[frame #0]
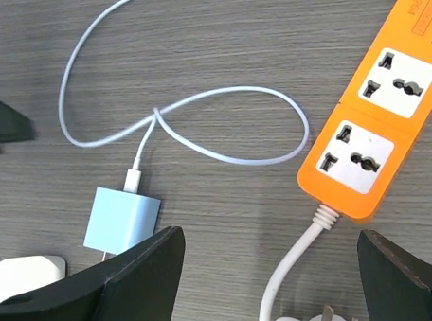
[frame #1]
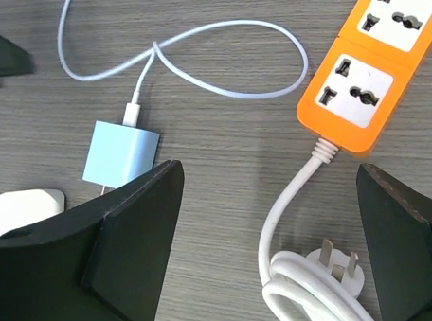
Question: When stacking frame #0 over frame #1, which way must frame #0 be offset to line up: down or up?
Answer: Up.

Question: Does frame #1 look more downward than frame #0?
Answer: Yes.

